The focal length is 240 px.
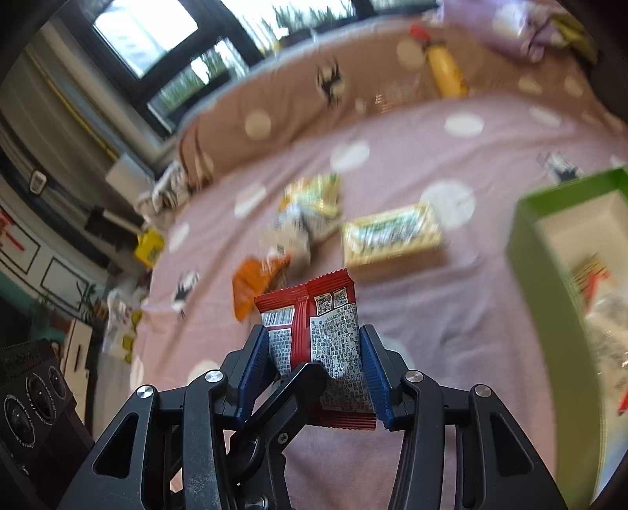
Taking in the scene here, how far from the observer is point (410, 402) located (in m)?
0.07

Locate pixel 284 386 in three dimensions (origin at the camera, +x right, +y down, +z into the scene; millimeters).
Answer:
(-11, 48, 90)

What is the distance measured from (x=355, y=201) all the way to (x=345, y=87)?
13.31 inches

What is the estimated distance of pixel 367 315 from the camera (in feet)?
0.71

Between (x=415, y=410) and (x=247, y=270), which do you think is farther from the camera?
(x=247, y=270)

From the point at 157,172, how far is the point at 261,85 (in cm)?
97.3

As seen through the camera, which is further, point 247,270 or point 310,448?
point 247,270

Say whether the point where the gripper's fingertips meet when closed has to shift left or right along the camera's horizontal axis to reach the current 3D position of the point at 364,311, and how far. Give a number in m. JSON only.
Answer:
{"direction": "right", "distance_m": 0.047}

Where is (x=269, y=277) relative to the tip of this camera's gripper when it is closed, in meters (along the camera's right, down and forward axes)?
(-0.042, -0.028, 0.098)

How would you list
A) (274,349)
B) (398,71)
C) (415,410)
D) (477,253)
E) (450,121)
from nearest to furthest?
(415,410), (274,349), (477,253), (450,121), (398,71)

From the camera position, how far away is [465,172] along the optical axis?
9.59 inches

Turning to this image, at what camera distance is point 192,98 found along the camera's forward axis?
949mm

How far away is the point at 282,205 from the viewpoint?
0.33 metres

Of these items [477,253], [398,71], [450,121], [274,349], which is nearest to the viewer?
[274,349]

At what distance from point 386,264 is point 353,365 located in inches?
5.85

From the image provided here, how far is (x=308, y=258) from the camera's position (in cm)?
26.7

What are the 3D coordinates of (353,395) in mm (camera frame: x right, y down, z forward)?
(20, 61, 104)

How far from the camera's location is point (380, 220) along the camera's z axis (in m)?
0.24

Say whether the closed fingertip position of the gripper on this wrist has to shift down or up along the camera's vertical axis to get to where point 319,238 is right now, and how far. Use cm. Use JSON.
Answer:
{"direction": "up", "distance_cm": 7.2}

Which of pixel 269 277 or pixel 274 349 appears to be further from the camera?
pixel 269 277

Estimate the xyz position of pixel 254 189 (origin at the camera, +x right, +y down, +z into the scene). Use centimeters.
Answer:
(-11.1, -15.2, 43.8)

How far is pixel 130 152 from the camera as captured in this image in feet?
2.96

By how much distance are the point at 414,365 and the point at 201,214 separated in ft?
1.65

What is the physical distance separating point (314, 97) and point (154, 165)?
107.4cm

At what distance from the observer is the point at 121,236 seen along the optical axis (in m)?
1.04

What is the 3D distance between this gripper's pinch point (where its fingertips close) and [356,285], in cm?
11.9

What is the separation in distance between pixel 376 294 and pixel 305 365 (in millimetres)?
140
